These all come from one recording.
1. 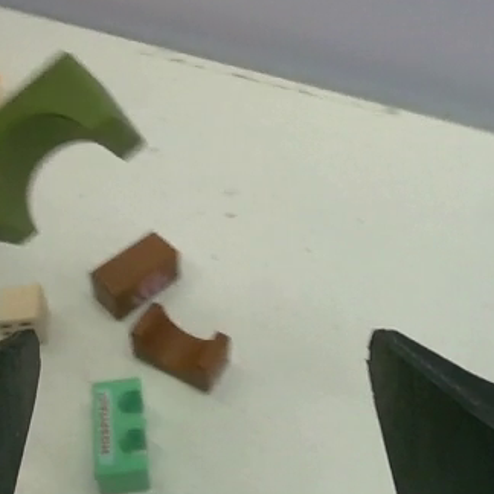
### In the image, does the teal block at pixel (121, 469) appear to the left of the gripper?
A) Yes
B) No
A

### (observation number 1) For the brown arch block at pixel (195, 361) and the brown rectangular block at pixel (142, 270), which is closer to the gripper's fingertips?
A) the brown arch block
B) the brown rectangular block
A

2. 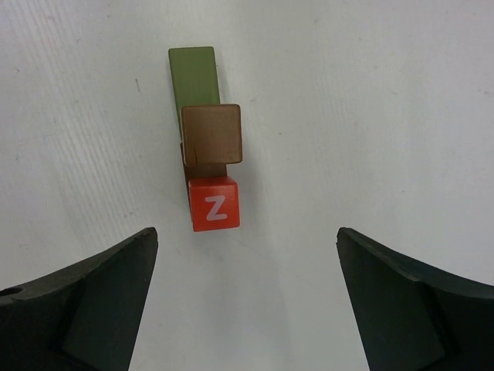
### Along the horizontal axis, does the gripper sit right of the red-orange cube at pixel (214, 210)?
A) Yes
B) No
A

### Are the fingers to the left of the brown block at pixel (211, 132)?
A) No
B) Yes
A

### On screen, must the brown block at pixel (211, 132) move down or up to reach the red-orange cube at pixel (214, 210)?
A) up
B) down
B

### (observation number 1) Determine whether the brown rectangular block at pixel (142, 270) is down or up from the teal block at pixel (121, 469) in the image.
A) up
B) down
A

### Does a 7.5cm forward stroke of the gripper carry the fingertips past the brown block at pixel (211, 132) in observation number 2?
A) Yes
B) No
A

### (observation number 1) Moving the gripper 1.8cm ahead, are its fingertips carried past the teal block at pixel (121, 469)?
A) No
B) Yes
A

